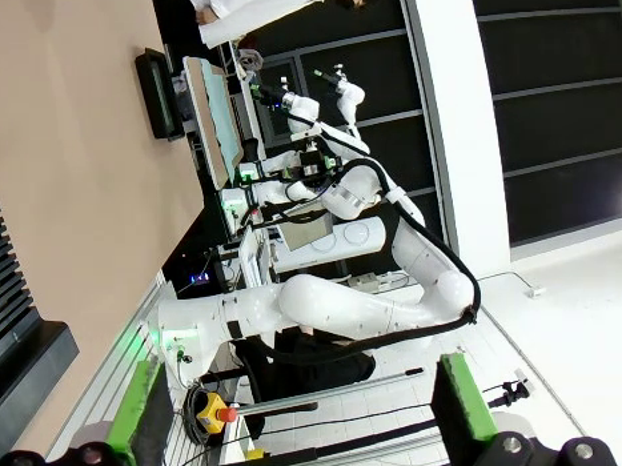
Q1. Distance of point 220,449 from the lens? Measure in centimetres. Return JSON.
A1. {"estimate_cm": 113}

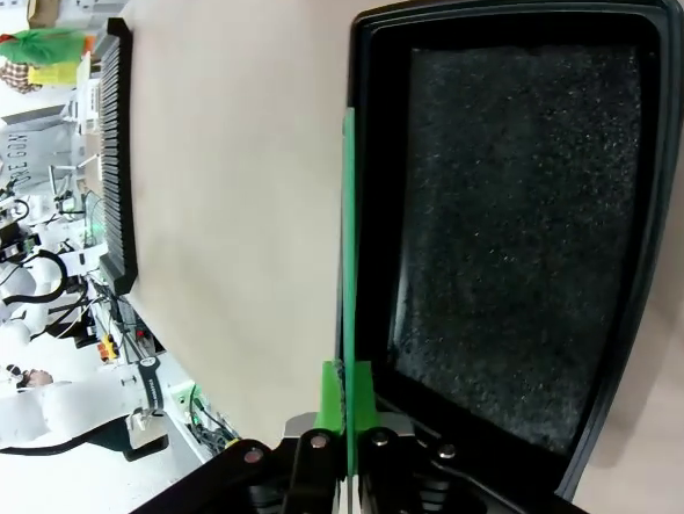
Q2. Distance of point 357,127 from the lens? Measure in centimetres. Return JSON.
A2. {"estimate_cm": 18}

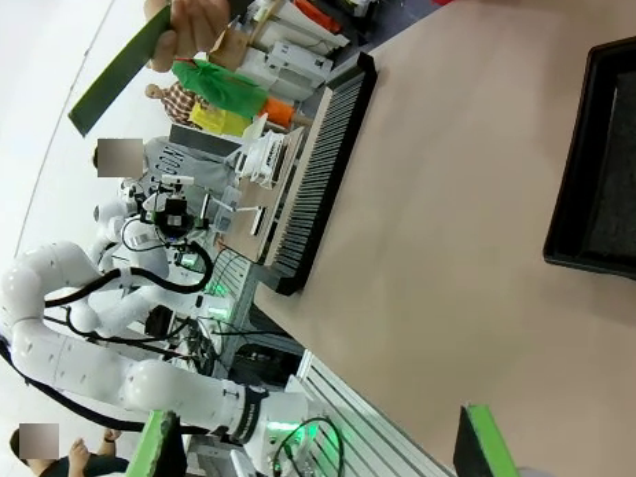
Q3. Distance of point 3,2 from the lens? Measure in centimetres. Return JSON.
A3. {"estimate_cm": 431}

